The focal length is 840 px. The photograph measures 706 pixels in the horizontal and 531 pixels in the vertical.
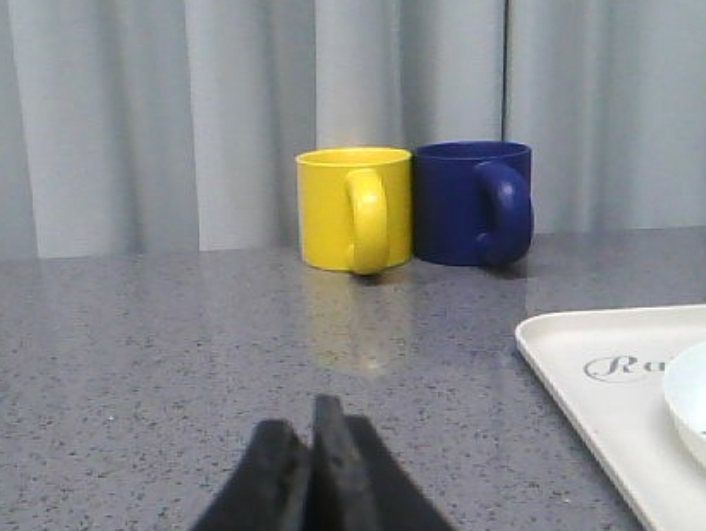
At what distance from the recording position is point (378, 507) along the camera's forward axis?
0.297 feet

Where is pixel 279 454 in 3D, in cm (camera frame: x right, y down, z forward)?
(-0.9, 2.4, 10.5)

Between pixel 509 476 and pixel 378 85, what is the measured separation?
16.84 inches

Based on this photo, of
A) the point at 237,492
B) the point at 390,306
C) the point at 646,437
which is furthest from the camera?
the point at 390,306

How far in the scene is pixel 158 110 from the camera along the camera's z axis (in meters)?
0.711

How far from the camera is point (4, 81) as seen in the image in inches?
27.00

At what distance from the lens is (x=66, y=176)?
69.3cm

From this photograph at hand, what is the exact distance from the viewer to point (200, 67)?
2.193 feet

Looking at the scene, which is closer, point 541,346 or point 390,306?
point 541,346

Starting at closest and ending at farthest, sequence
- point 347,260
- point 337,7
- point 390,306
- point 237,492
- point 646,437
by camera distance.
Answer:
point 237,492 → point 646,437 → point 390,306 → point 347,260 → point 337,7

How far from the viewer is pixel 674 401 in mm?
366

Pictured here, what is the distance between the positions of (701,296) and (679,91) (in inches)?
8.77

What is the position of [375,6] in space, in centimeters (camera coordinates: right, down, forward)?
(1.7, -20.5, 67.5)

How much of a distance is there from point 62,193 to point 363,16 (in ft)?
0.938

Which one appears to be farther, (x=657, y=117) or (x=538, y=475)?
(x=657, y=117)

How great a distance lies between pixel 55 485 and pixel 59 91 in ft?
1.392

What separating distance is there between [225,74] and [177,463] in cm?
40.2

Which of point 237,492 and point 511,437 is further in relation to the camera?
point 511,437

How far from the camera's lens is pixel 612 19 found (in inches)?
27.09

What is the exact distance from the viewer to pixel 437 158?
0.621 metres

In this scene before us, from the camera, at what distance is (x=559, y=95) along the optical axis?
692 mm

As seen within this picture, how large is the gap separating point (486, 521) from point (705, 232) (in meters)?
0.473

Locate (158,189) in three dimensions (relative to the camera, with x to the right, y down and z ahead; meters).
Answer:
(-0.169, -0.066, 0.728)
